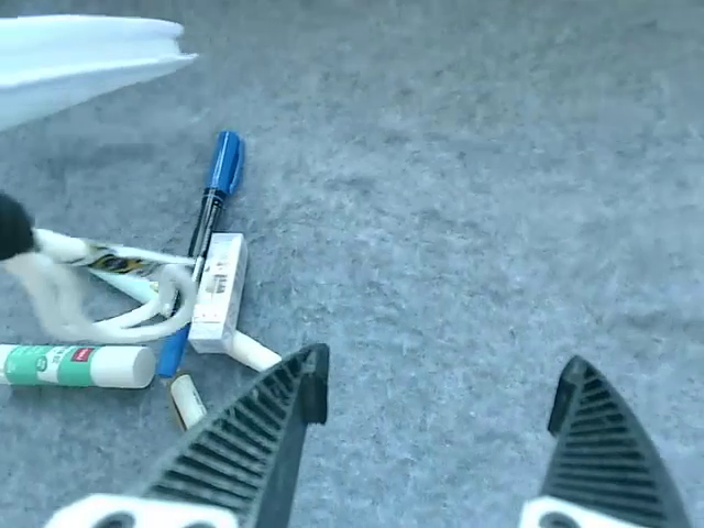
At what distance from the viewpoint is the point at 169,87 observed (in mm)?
304

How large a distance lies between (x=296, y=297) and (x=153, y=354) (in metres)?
0.08

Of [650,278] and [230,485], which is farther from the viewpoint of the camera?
[650,278]

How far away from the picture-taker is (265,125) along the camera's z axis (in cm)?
28.3

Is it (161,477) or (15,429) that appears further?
(15,429)

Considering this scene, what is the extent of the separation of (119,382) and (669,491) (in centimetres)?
22.3

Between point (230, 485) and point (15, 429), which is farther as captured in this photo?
point (15, 429)

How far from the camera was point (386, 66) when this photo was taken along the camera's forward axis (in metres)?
0.29

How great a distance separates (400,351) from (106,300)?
0.16 metres

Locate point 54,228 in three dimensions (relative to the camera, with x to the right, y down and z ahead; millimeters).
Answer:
(-176, -20, 280)

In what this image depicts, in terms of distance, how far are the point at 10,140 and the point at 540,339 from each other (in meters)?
0.33

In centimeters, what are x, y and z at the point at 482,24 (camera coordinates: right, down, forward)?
(6.6, -13.9, 28.8)

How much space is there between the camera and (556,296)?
229mm

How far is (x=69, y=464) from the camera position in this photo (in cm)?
23.4

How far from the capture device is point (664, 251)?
0.759ft

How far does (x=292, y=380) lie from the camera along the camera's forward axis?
0.373 ft

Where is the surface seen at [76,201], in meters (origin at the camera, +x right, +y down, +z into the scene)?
(-0.166, -0.036, 0.284)

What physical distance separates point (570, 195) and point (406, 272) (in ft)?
0.29

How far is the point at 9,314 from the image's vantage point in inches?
10.41

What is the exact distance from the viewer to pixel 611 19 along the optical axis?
277 mm

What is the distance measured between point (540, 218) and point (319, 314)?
4.63 inches
